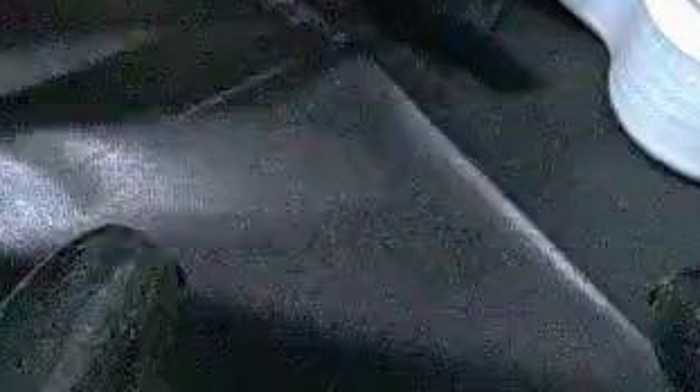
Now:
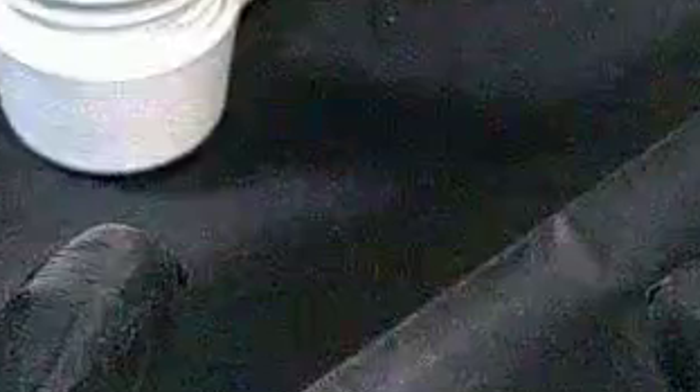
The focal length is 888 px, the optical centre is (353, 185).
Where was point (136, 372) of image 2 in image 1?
on the gripper
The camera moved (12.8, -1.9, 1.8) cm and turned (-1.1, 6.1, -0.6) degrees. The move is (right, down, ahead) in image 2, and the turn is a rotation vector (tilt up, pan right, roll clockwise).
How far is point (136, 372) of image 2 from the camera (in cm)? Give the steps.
Match in image 1: it moves with the camera, so can't triangulate
Depth by eye ≈ 8.2 cm
